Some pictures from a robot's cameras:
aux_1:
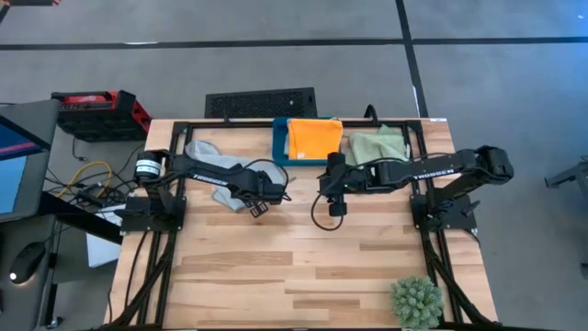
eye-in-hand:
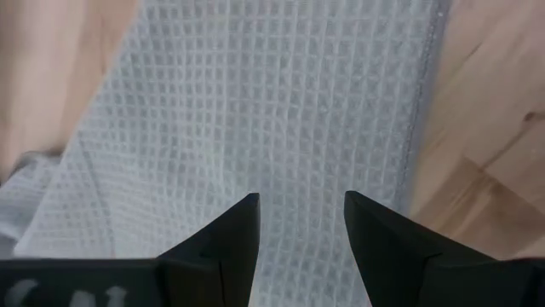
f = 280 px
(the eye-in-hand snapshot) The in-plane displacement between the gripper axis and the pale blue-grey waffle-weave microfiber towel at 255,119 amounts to 0.020 metres left and 0.025 metres up.
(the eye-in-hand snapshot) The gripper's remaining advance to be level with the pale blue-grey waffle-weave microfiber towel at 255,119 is 0.039 metres.
